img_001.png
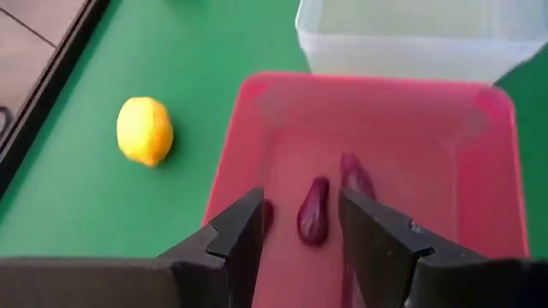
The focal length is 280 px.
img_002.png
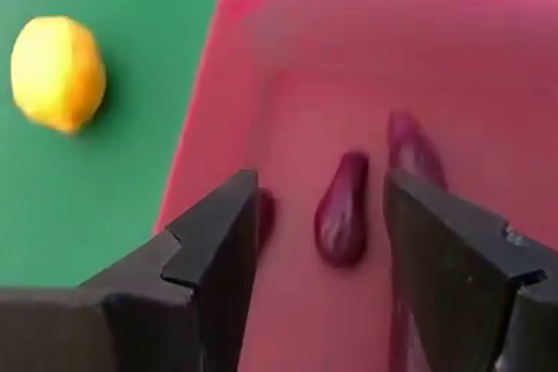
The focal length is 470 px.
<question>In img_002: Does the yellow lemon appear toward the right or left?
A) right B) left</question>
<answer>B)</answer>
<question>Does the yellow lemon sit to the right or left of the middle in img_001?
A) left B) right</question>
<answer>A)</answer>
